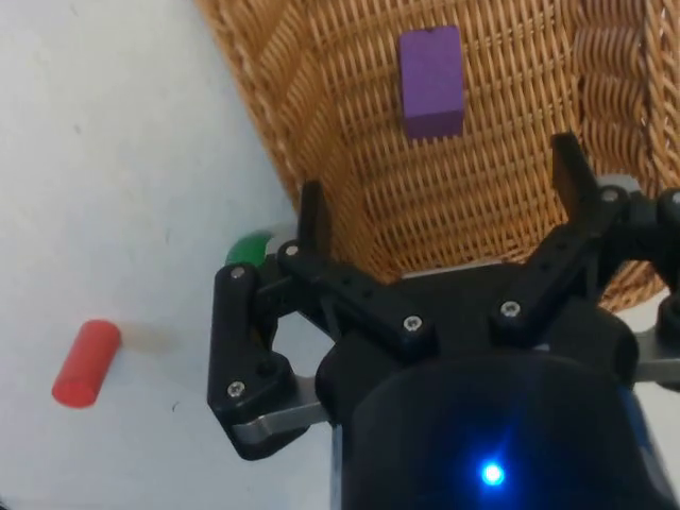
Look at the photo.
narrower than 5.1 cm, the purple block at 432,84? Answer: yes
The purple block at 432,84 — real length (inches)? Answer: 2.2 in
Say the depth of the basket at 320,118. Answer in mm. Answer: 341 mm
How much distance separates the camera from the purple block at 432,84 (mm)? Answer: 320 mm
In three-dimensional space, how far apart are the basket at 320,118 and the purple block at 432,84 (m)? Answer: 0.061 m
